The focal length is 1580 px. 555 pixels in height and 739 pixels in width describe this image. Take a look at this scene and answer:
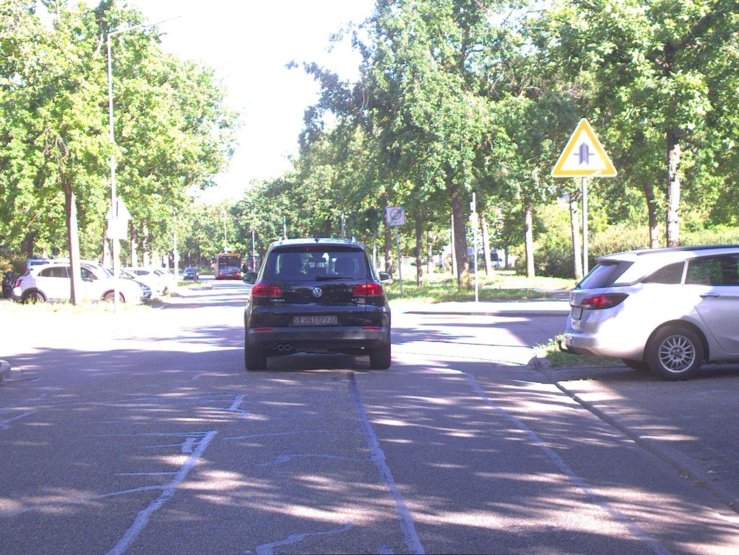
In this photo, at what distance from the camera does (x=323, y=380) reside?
18.4 metres

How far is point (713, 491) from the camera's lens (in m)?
10.3

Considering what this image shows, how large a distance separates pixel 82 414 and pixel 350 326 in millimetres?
4055

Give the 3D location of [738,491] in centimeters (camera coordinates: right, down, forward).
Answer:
(234, 135, 1001)

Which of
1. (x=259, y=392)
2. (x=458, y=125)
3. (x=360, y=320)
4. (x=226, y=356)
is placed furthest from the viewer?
(x=458, y=125)

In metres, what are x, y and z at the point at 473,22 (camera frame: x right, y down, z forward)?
(3.20, -7.77, 48.50)

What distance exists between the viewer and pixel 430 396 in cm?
1662

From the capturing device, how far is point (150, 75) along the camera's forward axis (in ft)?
162

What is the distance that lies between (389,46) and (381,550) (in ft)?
134

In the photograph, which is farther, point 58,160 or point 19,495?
point 58,160

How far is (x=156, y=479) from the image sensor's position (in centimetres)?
1068

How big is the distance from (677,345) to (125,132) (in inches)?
1269

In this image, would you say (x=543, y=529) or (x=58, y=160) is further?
(x=58, y=160)

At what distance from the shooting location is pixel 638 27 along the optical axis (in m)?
19.4

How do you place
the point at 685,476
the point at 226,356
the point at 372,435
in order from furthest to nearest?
the point at 226,356 > the point at 372,435 > the point at 685,476

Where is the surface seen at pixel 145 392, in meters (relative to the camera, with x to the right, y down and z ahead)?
(-2.51, 1.28, 17.76)

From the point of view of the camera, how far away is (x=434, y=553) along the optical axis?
8.16 meters

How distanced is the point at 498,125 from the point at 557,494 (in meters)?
36.2

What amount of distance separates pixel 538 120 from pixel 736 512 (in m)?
37.6

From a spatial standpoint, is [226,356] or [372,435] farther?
[226,356]

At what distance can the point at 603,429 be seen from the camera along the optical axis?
1375cm

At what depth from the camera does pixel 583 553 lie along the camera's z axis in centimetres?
813

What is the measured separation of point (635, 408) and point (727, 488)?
4852 millimetres
